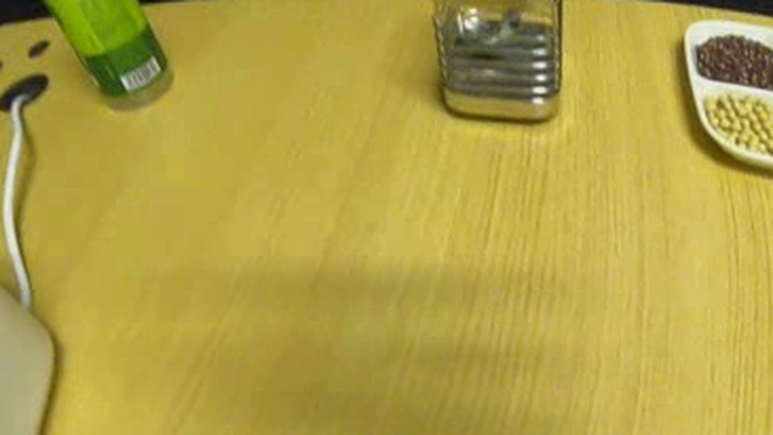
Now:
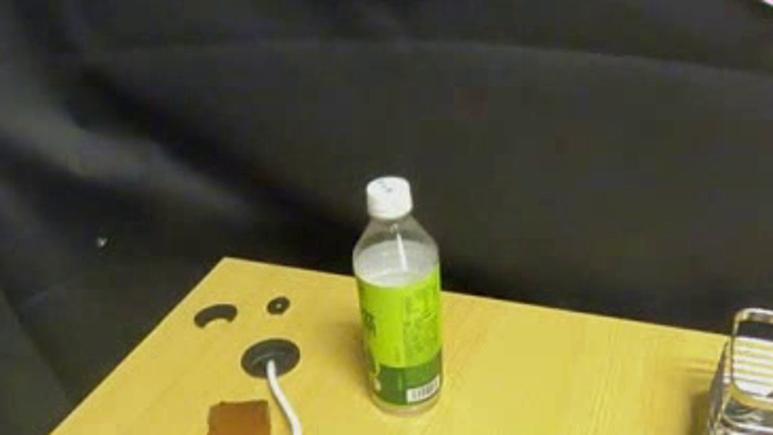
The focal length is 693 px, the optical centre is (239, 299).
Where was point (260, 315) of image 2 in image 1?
[21, 61]
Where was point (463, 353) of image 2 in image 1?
[197, 43]
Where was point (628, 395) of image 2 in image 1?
[370, 50]
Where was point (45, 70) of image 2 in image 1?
out of view
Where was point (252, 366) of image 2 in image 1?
[5, 104]
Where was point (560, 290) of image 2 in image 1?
out of view
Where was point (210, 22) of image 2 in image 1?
out of view
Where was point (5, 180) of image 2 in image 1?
out of view
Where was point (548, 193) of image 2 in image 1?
out of view
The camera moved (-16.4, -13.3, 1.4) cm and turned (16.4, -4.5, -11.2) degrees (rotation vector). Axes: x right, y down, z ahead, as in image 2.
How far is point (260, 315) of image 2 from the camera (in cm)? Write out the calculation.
Match in image 1: (21, 61)
Lens distortion: too large to triangulate
Depth by eye ≈ 77.0 cm
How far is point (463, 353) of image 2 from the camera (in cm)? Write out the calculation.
Match in image 1: (197, 43)
Lens distortion: too large to triangulate
Depth by eye ≈ 63.4 cm
